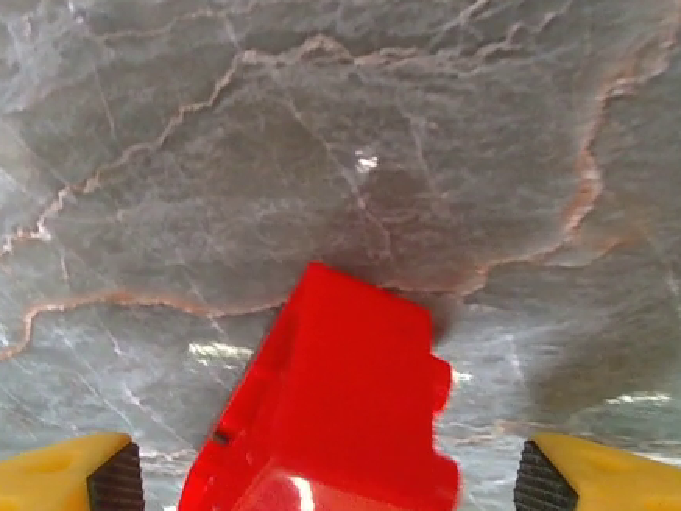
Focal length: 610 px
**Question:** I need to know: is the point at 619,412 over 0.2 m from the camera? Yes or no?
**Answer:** No

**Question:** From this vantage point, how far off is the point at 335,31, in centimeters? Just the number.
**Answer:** 6.8

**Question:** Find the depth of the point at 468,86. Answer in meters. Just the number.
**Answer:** 0.069

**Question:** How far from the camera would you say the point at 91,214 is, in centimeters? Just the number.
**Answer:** 9.3

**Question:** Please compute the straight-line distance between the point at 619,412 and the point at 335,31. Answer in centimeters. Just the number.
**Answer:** 6.9

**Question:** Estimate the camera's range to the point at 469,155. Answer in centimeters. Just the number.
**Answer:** 7.4

